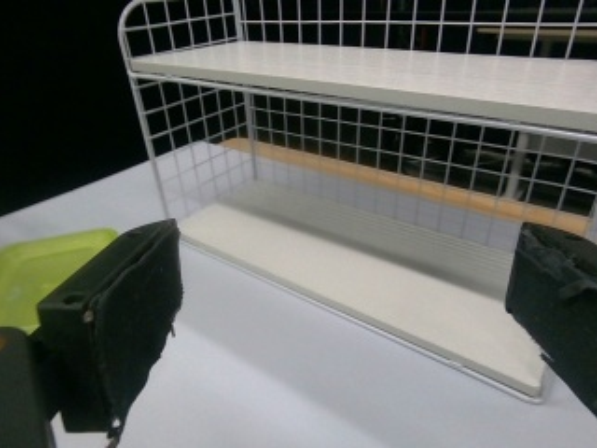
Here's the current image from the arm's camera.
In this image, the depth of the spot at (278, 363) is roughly 12.5 inches.
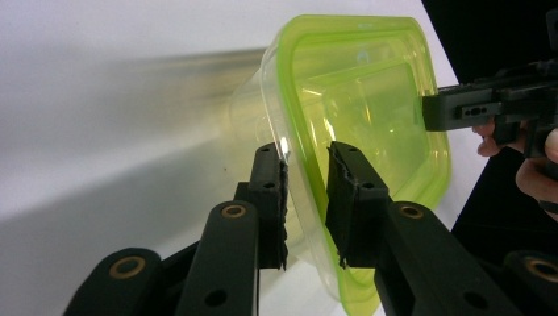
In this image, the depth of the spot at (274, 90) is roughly 3.6 inches.
